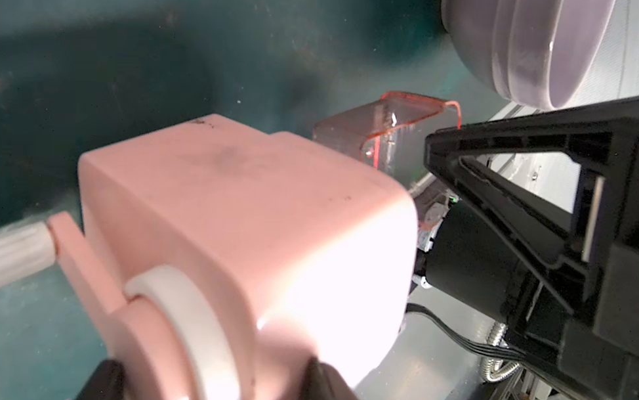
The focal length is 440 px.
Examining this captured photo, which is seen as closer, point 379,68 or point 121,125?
point 121,125

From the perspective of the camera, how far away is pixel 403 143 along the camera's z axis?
20.6 cm

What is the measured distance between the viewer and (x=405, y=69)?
255 mm

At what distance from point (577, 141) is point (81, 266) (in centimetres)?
16.3

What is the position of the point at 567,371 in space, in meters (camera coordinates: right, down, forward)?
(0.072, 0.047, 0.164)

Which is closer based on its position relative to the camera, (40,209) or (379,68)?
(40,209)

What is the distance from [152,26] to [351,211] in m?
0.077

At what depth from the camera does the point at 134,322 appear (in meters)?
0.079

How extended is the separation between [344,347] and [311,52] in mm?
116

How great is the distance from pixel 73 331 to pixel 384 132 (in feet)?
0.458

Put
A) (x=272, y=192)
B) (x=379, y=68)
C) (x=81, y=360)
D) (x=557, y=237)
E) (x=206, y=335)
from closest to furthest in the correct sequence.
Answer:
(x=206, y=335) → (x=272, y=192) → (x=81, y=360) → (x=557, y=237) → (x=379, y=68)

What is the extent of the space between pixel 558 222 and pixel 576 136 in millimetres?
39

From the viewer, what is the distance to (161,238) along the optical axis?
91 millimetres

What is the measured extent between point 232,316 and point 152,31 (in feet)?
0.277

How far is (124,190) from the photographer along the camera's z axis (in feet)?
0.323

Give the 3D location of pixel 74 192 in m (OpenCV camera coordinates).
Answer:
(-0.072, -0.001, 0.118)

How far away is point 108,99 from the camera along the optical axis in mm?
117

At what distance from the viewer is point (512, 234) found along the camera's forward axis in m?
0.199

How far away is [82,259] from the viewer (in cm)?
9.5

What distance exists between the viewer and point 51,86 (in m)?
0.102

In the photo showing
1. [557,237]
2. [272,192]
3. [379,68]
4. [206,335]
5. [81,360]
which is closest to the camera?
[206,335]

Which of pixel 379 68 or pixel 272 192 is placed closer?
pixel 272 192

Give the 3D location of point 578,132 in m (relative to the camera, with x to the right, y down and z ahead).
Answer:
(0.083, -0.023, 0.169)
